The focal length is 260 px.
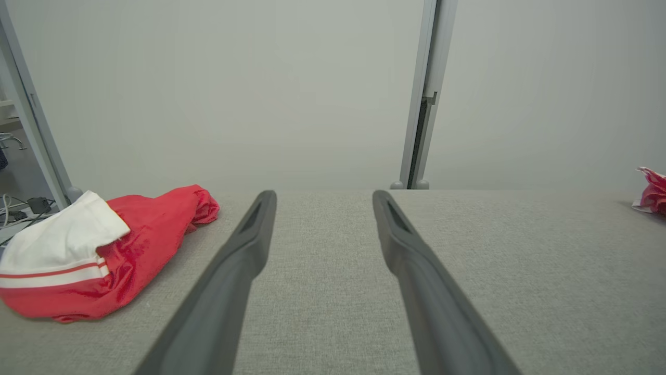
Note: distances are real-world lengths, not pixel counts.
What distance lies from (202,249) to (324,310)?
170mm

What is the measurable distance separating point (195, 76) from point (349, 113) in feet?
1.290

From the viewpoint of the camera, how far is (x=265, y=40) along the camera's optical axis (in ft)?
1.961

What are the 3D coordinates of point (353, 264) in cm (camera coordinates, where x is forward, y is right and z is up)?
(27.8, 2.3, -9.1)

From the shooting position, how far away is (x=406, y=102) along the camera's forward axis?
68.1 centimetres

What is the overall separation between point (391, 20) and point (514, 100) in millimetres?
405

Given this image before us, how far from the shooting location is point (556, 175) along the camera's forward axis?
786mm

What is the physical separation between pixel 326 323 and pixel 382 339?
0.158 ft

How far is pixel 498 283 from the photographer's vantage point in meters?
0.254

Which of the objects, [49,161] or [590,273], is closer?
[590,273]

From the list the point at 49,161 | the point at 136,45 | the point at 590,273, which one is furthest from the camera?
the point at 49,161

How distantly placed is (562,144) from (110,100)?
1.258m

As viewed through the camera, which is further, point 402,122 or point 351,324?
point 402,122

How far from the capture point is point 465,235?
0.327 metres

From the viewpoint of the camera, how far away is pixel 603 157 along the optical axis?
2.500 ft

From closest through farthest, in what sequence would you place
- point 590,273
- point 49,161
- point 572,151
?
point 590,273 < point 49,161 < point 572,151

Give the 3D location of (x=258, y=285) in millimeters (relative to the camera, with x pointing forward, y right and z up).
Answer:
(252, -72, -104)

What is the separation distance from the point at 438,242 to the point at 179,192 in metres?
0.350

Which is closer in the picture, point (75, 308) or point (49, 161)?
point (75, 308)

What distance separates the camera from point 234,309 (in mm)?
64

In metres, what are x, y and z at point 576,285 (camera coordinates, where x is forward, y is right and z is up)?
(0.251, 0.253, -0.108)

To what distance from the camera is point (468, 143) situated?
74.0cm

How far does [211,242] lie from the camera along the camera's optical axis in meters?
0.315
